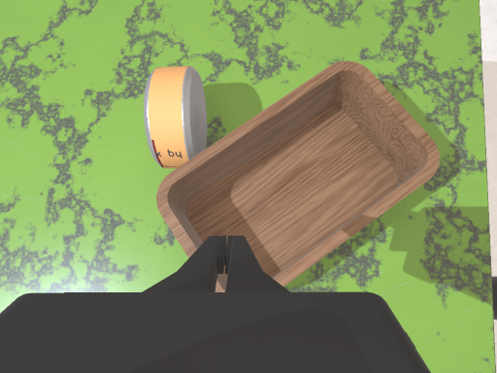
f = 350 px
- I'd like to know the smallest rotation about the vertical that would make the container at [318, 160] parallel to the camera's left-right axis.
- 35°
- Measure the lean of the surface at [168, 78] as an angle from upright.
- 68°
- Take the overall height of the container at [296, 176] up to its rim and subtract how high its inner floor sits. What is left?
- 62 mm
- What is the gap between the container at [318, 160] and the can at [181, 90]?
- 5 mm
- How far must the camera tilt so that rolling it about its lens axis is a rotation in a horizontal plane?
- 14°
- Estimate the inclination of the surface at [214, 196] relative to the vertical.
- 90°
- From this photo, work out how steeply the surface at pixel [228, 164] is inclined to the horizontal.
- 90°
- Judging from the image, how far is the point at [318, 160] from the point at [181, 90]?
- 138 mm
